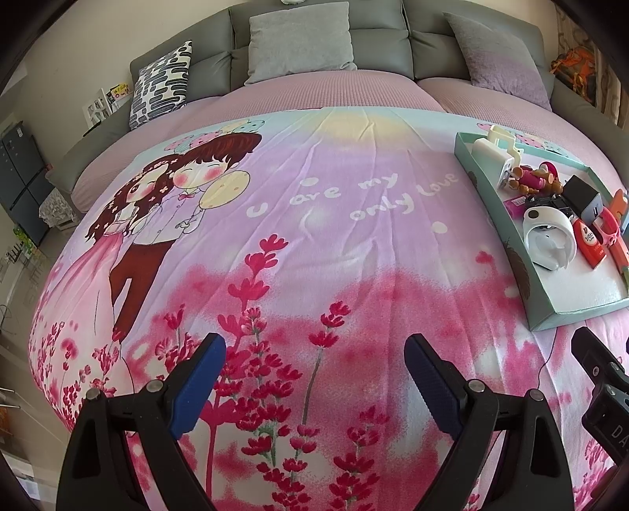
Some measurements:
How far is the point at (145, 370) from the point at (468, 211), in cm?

30.0 cm

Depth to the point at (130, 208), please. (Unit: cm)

27.6 cm

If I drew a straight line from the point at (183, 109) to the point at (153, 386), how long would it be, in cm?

111.4 cm

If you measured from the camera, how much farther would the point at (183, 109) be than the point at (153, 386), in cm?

68.2 cm

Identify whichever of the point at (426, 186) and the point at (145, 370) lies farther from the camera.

The point at (426, 186)

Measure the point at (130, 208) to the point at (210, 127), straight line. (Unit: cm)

27.1 cm

